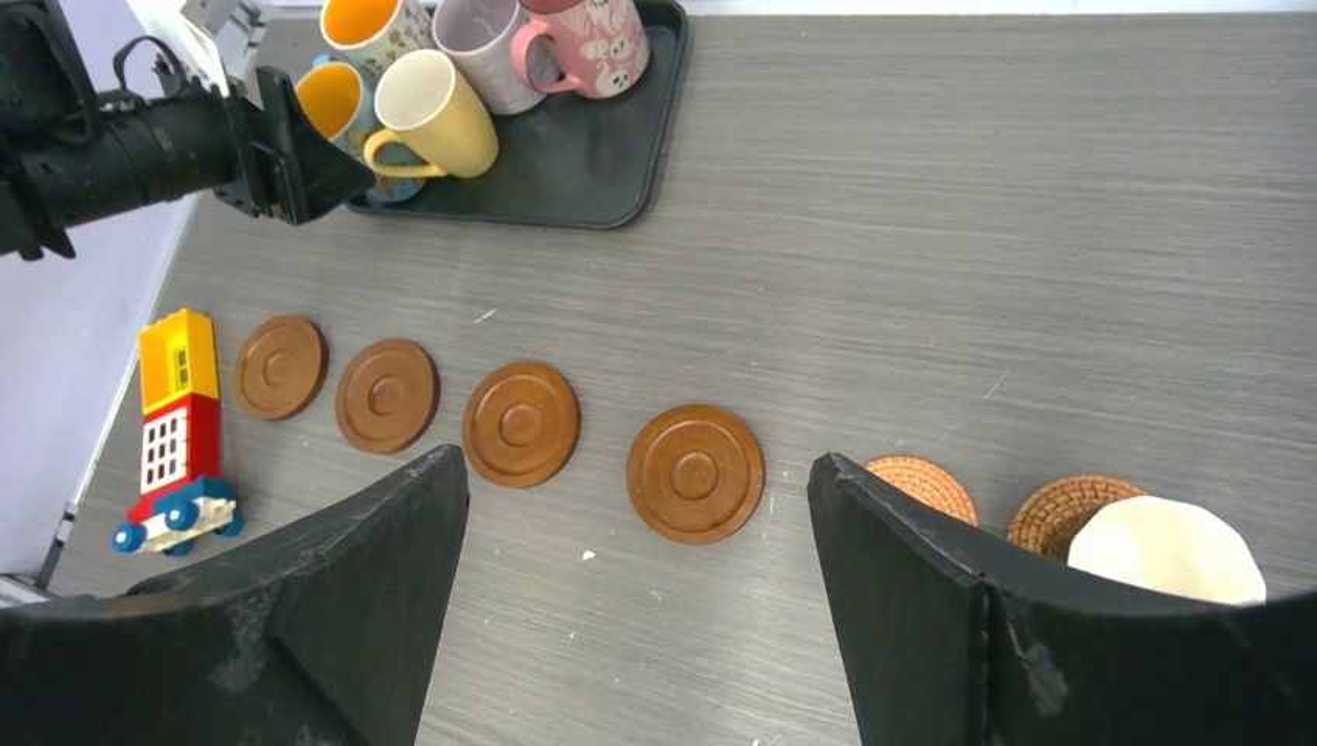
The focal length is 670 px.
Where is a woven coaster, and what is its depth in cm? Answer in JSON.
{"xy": [1058, 508], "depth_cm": 45.2}
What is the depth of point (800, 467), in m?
0.515
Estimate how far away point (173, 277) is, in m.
0.764
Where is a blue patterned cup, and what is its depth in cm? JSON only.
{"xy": [336, 97], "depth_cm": 61.0}
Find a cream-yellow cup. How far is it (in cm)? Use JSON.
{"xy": [432, 112], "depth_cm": 60.1}
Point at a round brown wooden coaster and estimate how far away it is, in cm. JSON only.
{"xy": [385, 403], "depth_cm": 63.2}
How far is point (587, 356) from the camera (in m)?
0.589
